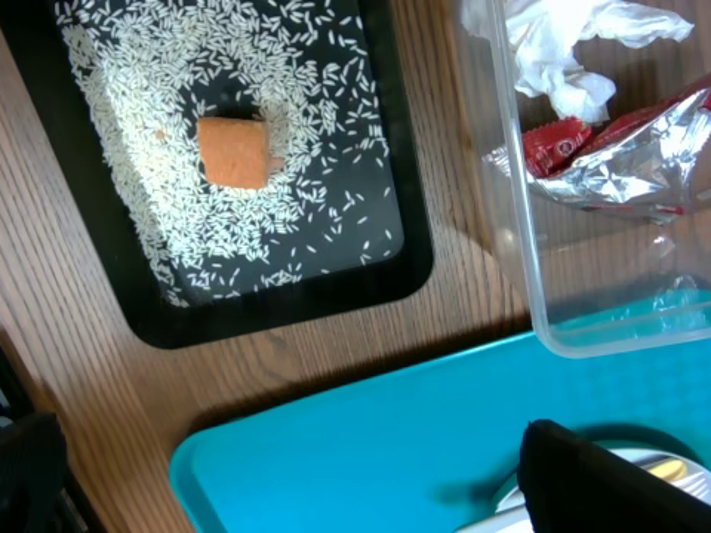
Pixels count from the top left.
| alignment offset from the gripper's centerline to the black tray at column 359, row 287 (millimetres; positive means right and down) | (42, 73) |
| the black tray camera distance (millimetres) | 304 |
